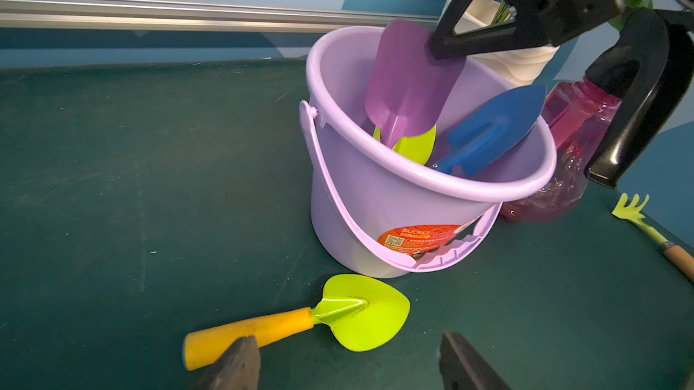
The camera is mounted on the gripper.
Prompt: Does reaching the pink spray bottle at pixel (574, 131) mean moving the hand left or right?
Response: right

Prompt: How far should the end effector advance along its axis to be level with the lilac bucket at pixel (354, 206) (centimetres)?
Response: 11.2

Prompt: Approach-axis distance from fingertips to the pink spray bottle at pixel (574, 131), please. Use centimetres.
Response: 23.7

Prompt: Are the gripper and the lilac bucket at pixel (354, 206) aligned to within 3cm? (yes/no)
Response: yes

